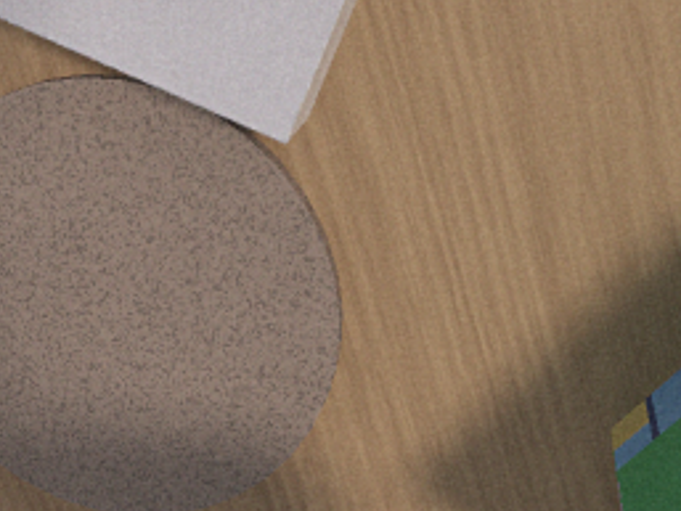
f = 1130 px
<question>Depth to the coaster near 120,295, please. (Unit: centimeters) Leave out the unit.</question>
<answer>22.8</answer>
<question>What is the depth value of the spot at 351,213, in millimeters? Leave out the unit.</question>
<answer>220</answer>
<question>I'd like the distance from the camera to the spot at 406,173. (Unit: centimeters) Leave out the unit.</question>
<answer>21.6</answer>
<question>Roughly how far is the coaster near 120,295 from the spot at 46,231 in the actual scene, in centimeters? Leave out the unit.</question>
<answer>2.0</answer>
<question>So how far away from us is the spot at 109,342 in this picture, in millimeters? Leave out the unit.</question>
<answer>232</answer>
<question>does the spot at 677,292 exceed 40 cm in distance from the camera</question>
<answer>No</answer>
